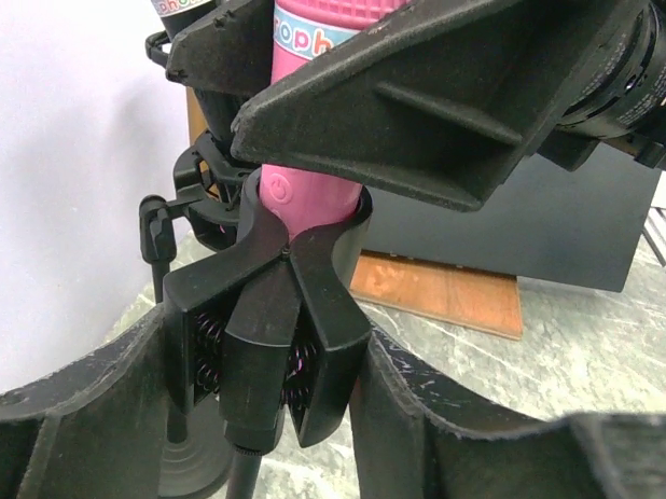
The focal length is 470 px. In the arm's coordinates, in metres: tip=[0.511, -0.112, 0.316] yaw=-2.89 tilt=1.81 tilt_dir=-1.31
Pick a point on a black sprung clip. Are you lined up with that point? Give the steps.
Black sprung clip: pixel (265, 322)
Spot straight below the gripper: (266, 316)
Gap right in the image ≈ 0.001 m
Gap up in the image ≈ -0.027 m
Image right, in the arm's axes = (cos(yaw), sin(yaw)) = (cos(-2.89), sin(-2.89)) = (-0.969, -0.249)
Image up, in the arm's axes = (-sin(yaw), cos(yaw)) = (0.249, -0.969)
Move = gap right * image right + gap up * image up = 0.001 * (-0.969, -0.249) + (-0.027) * (0.249, -0.969) = (-0.008, 0.026) m
Target = tip + move = (0.511, -0.112) + (-0.008, 0.026) = (0.503, -0.086) m
Length of the move = sqrt((-0.008)^2 + 0.026^2) = 0.027 m
Lined up (within 0.02 m)? 0.027 >= 0.02, so no
